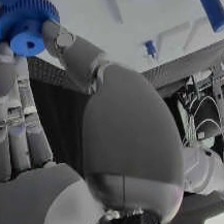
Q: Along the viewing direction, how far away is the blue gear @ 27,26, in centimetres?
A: From the viewpoint of this photo, the blue gear @ 27,26 is 8.0 cm away.
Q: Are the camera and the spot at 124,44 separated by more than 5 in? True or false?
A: True
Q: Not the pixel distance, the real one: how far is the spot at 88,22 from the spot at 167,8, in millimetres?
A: A straight line from the spot at 88,22 to the spot at 167,8 would be 89 mm long.
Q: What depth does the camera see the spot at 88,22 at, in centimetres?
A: Measured from the camera, the spot at 88,22 is 12.9 cm away.
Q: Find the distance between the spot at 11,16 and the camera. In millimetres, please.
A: The range from the camera to the spot at 11,16 is 71 mm.
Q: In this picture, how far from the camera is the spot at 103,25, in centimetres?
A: The estimated depth of the spot at 103,25 from the camera is 14.2 cm.
